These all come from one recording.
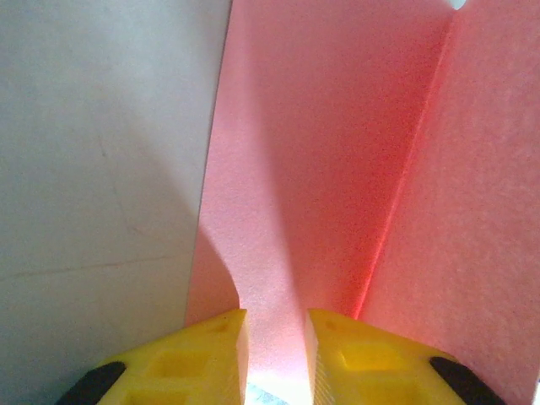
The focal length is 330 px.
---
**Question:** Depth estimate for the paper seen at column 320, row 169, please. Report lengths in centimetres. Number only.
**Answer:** 9.8

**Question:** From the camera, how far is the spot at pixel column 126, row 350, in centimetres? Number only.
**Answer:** 6.8

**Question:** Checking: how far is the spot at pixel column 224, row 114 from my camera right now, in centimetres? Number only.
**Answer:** 6.6

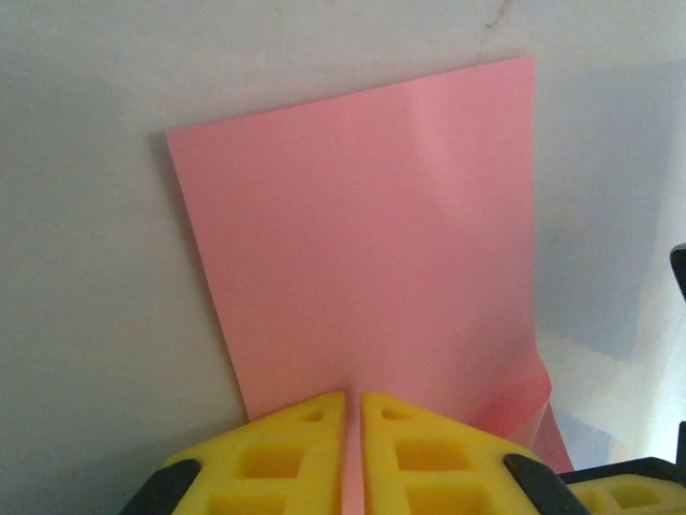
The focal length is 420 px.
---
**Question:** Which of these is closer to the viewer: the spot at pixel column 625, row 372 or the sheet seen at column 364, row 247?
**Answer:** sheet seen at column 364, row 247

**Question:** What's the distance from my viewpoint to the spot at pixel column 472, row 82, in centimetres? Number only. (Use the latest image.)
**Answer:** 9.9

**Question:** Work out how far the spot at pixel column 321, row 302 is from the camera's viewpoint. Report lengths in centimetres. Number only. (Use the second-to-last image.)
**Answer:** 11.5

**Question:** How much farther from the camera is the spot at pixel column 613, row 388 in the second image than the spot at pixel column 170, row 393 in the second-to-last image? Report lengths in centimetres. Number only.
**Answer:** 15.3

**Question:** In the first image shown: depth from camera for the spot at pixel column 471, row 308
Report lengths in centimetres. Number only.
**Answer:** 6.6

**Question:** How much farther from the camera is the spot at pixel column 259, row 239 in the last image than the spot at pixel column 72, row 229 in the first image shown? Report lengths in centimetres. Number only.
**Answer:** 2.3

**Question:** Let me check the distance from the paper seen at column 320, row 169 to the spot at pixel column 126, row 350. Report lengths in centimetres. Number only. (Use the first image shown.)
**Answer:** 6.7

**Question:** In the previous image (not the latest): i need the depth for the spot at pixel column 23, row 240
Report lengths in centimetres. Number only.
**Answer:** 4.7

